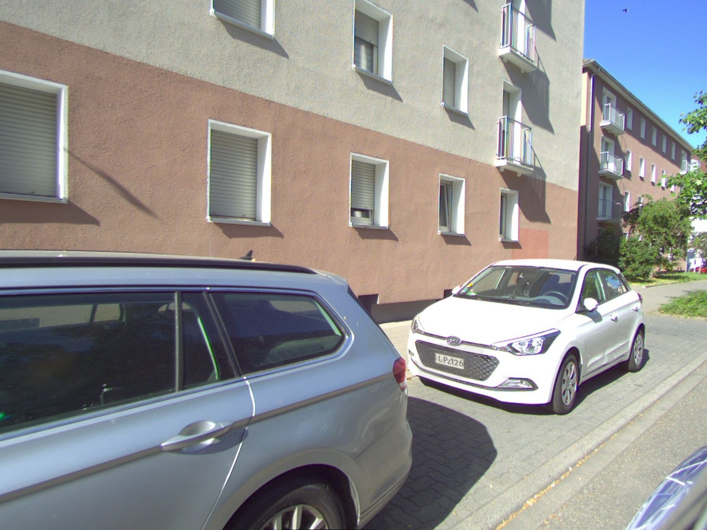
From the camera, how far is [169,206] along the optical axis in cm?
579

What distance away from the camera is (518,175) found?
12.7m

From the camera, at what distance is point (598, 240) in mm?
25493

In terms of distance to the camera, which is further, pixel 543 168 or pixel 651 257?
pixel 651 257

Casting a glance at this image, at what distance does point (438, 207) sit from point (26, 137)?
770cm

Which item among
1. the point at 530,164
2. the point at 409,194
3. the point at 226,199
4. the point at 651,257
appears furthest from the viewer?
the point at 651,257

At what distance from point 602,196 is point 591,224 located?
94.4 inches

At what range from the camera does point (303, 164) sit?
736 cm

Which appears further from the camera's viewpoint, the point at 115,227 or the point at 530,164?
the point at 530,164

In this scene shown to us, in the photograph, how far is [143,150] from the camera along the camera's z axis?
18.2 feet

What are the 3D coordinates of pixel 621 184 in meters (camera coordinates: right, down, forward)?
(17.63, -5.14, 30.03)

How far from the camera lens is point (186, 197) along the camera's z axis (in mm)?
5945

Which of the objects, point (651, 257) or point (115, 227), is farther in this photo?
point (651, 257)

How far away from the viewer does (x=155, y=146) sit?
565 centimetres

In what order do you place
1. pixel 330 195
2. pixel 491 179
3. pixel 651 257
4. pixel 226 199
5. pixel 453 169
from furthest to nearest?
1. pixel 651 257
2. pixel 491 179
3. pixel 453 169
4. pixel 330 195
5. pixel 226 199

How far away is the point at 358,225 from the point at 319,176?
1224 mm

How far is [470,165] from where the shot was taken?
431 inches

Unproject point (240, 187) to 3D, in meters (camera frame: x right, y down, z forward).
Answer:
(-1.81, -1.19, 6.90)

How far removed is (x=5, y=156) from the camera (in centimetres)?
476

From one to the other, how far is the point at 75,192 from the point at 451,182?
834cm

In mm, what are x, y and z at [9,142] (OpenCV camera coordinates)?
(-3942, -1345, 4788)

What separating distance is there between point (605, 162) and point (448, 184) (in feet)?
73.8

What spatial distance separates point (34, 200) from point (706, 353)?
32.9ft
